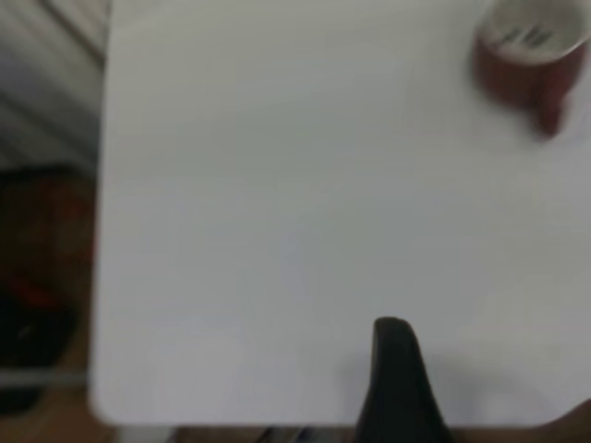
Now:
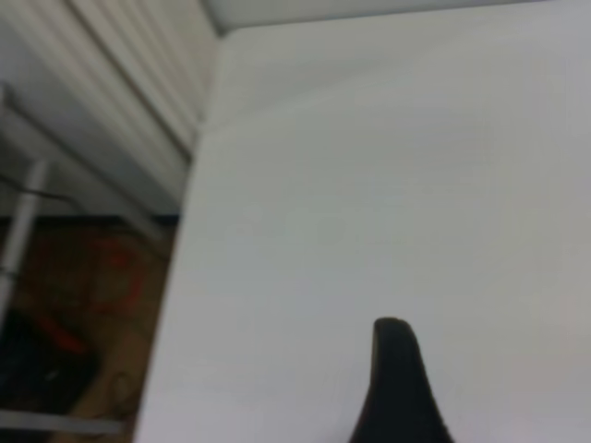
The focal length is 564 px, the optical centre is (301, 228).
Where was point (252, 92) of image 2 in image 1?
out of view
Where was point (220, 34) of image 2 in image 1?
out of view
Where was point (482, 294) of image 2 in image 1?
[473, 159]
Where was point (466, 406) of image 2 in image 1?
[464, 291]
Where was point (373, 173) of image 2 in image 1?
[330, 31]
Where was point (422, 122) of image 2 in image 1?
out of view
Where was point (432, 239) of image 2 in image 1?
[408, 101]
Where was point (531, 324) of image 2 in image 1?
[534, 186]
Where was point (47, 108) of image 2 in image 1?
out of view
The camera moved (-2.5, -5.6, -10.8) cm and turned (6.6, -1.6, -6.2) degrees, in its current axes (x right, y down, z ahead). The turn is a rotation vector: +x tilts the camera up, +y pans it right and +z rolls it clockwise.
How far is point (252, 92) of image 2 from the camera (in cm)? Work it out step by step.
Match in image 1: out of view, so can't triangulate
Estimated depth ≈ 76.1 cm
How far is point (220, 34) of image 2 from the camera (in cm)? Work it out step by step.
Match in image 1: out of view, so can't triangulate
Estimated depth ≈ 81.6 cm
